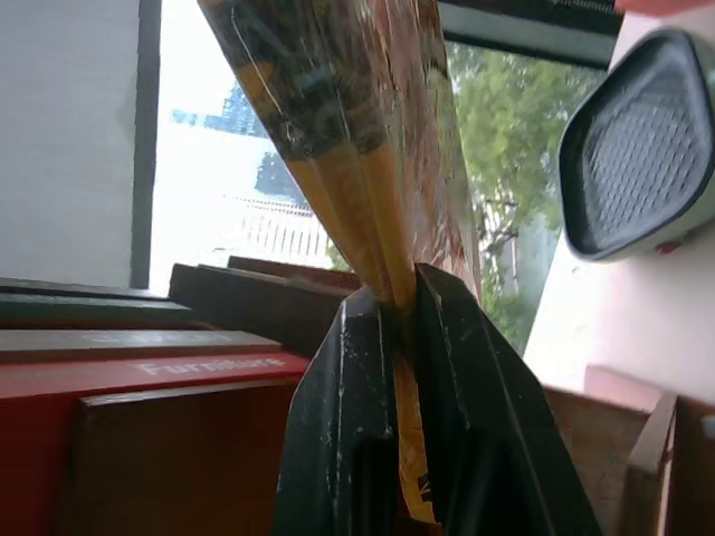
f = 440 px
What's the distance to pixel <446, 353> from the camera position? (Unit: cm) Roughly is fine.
Approximately 7 centimetres.

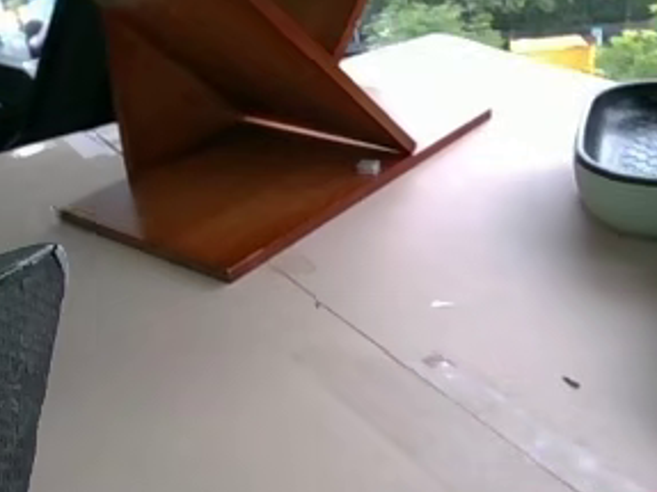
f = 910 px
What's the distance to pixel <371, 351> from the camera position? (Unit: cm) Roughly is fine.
Approximately 41 centimetres.

